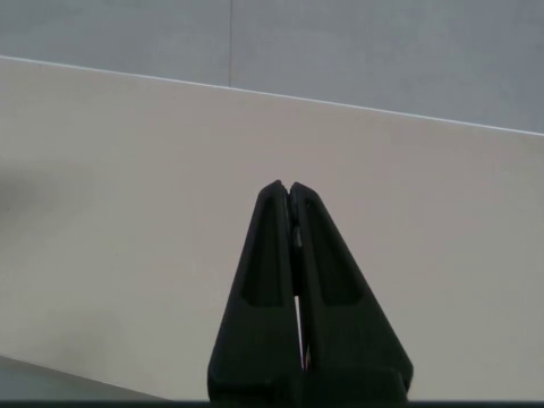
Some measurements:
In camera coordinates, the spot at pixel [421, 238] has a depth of 0.421 m.
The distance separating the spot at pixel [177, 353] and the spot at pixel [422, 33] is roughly 0.629 m.
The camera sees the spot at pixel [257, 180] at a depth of 0.470 m.
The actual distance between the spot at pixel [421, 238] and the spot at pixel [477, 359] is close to 0.138 m.
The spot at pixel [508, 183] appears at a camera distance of 0.510 m.
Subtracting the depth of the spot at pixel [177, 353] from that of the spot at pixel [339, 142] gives 0.246 m.
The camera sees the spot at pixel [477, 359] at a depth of 0.322 m.
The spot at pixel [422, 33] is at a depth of 0.637 m.
